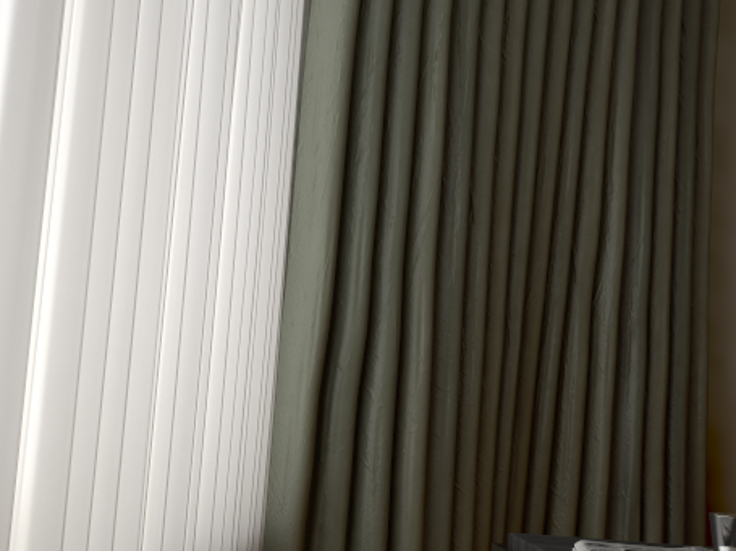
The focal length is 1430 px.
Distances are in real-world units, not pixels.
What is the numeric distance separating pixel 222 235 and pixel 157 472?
569 millimetres

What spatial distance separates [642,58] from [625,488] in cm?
119

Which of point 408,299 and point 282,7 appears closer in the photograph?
point 282,7

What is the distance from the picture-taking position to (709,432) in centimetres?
433

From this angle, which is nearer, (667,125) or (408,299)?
(408,299)

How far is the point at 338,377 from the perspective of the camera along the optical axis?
3212mm

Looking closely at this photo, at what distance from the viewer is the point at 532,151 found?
12.0ft

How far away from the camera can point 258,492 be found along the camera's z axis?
115 inches

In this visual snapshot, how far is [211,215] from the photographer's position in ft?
6.52

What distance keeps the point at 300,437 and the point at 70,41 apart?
195 cm

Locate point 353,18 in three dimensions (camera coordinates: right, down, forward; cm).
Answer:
(-3, -58, 320)

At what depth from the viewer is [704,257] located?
4.14 m

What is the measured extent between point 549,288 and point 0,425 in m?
2.79

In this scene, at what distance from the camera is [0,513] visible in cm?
111

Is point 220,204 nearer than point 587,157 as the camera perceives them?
Yes

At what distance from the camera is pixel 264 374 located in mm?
2847

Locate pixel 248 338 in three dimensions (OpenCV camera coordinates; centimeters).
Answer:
(-21, 11, 252)

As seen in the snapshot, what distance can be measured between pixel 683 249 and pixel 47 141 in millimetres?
3153

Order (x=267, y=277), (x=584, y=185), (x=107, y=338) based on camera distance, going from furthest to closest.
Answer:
1. (x=584, y=185)
2. (x=267, y=277)
3. (x=107, y=338)

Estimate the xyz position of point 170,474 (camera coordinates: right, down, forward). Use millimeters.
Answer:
(-269, 271, 1949)

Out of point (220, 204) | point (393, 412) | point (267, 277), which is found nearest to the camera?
point (220, 204)

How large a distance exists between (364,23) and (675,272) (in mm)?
1319

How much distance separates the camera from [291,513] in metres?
3.13
